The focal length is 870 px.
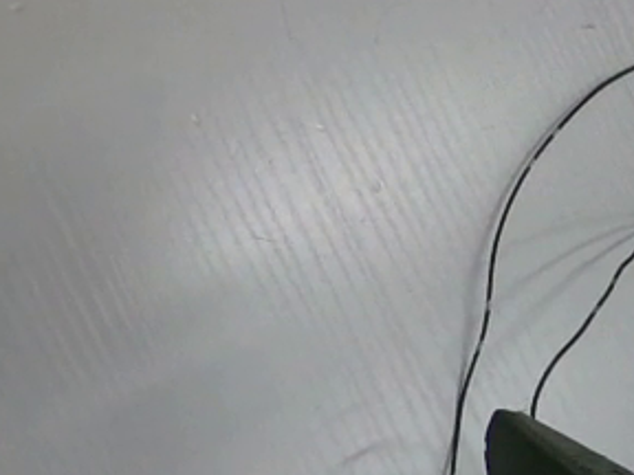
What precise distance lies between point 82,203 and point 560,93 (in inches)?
6.10

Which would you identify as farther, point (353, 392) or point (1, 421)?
point (353, 392)

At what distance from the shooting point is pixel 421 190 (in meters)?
0.276

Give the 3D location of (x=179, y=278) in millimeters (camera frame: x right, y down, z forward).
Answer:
(-44, 13, 260)

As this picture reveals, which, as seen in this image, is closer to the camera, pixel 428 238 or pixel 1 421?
pixel 1 421

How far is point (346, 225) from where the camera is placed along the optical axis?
0.889 ft

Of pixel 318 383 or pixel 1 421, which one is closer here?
pixel 1 421

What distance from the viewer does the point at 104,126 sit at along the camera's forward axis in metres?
0.255

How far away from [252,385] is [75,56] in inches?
4.46

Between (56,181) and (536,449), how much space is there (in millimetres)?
175

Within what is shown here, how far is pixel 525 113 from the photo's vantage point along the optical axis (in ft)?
0.929

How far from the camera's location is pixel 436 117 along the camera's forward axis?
0.909ft

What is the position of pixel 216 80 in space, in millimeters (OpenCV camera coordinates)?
(-32, -47, 262)

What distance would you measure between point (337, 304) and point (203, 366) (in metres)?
0.047

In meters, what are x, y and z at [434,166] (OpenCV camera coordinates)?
(0.035, -0.022, 0.277)

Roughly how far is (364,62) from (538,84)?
5.7 centimetres

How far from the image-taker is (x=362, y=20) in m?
0.272

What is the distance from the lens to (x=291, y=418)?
268 mm

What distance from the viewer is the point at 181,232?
0.260 metres

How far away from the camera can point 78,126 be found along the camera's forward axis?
253 mm
